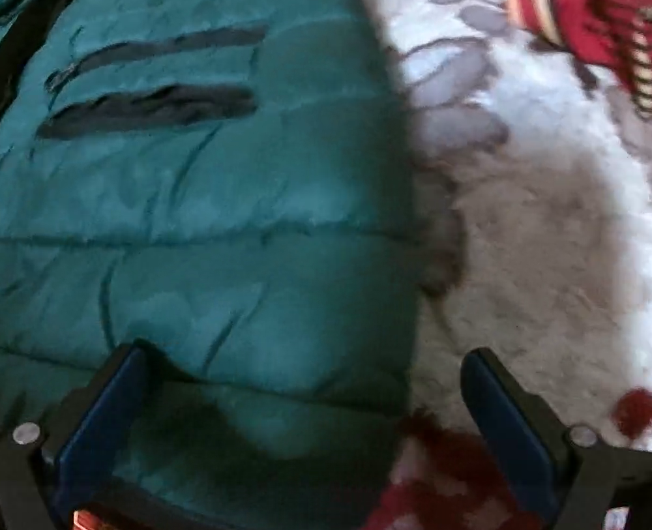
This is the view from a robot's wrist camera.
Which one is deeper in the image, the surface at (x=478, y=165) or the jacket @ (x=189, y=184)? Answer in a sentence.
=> Between the jacket @ (x=189, y=184) and the surface at (x=478, y=165), the greater distance from the camera belongs to the surface at (x=478, y=165).
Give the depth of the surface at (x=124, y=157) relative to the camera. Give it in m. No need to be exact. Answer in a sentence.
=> The z-distance from the camera to the surface at (x=124, y=157) is 0.13 metres.
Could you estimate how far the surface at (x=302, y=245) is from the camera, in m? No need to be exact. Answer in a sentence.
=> Along the camera's viewing axis, the surface at (x=302, y=245) is 0.10 metres out.
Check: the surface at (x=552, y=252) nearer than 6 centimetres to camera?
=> no
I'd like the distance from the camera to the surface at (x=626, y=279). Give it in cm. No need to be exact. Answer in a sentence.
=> The camera sees the surface at (x=626, y=279) at a depth of 12 centimetres.
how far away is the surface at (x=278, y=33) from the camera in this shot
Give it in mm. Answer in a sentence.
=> The surface at (x=278, y=33) has a depth from the camera of 139 millimetres.
